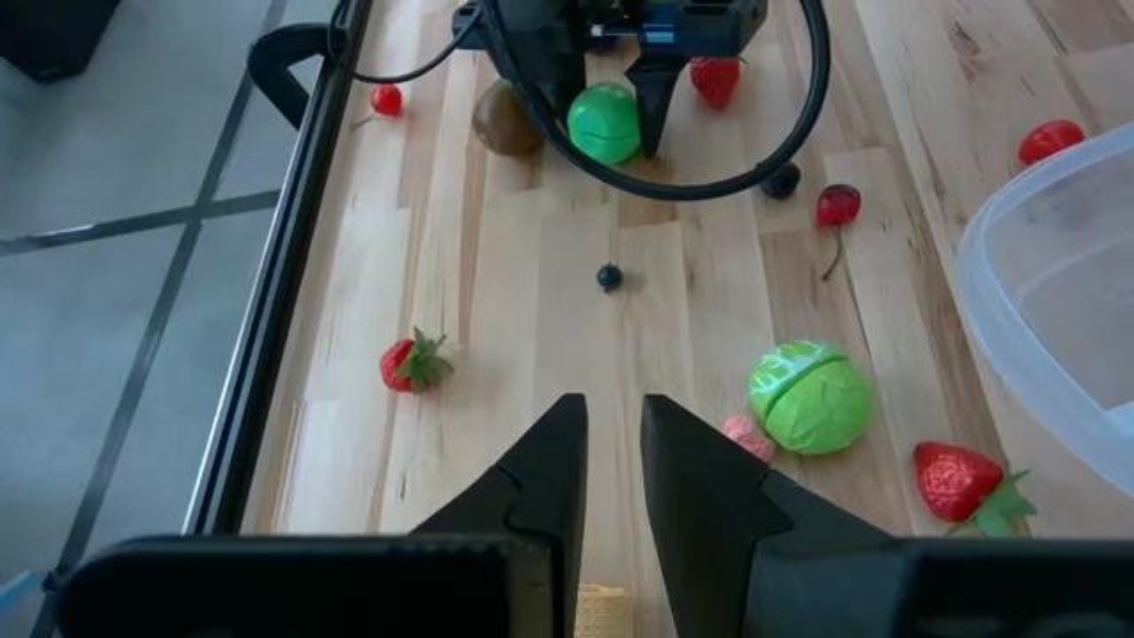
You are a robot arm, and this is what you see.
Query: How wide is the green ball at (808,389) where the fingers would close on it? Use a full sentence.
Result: Side to side, the width of the green ball at (808,389) is about 0.047 metres.
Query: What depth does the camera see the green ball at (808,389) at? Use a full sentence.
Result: The image puts the green ball at (808,389) at a depth of 0.248 metres.
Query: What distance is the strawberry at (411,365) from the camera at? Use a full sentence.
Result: The estimated depth of the strawberry at (411,365) from the camera is 0.329 metres.
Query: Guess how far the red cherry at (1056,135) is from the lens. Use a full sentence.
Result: Relative to the camera, the red cherry at (1056,135) sits at a depth of 0.295 metres.
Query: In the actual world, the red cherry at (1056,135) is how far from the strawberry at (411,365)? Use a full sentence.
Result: The 3D distance between the red cherry at (1056,135) and the strawberry at (411,365) comes to 0.367 metres.
